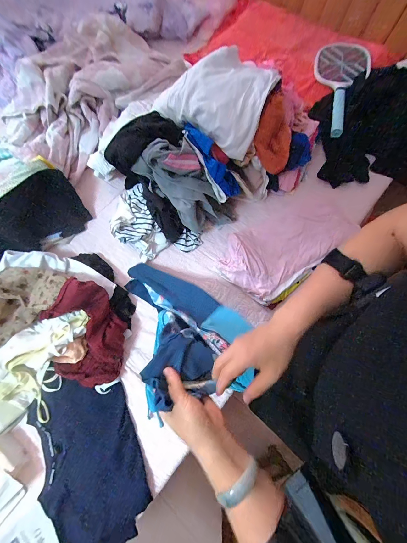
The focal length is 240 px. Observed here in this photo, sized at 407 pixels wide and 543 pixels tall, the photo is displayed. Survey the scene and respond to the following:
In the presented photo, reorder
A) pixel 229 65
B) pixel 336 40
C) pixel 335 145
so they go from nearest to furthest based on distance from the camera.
pixel 229 65
pixel 335 145
pixel 336 40

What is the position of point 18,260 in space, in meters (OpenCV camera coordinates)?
(-0.519, -0.029, 0.662)

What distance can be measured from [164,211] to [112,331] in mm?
374

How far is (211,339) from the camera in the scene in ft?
1.395

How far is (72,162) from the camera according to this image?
80.4 cm

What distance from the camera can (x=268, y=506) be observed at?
24.1 centimetres

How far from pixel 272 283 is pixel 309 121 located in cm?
56.3

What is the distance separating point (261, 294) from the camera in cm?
65.9

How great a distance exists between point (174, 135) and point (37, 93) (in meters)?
0.516

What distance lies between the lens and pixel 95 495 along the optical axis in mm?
533

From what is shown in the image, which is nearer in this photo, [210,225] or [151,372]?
[151,372]

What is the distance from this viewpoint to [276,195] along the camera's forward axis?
0.805 meters

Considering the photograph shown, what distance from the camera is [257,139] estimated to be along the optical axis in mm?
664

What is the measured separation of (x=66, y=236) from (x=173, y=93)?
1.761ft

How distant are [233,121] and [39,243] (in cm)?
66.0

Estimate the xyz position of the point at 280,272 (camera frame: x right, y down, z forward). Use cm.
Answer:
(22.0, 0.3, 68.1)

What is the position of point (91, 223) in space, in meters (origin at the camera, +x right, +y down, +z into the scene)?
(-0.369, -0.159, 0.779)

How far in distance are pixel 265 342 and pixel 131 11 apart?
4.767 ft

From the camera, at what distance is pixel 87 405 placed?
0.590 meters

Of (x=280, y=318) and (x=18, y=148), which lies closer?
(x=280, y=318)

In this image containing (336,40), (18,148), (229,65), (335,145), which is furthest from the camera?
(336,40)

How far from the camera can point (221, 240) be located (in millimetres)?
768

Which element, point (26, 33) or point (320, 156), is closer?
point (320, 156)
